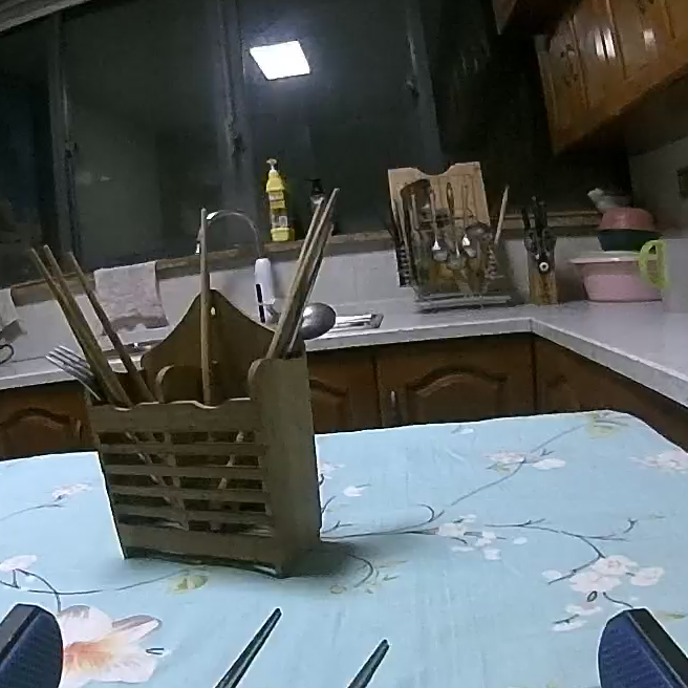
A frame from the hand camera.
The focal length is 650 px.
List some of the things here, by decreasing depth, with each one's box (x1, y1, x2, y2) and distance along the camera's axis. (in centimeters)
yellow bottle: [265, 158, 295, 242], 191.8 cm
wooden utensil holder: [89, 354, 321, 576], 40.8 cm

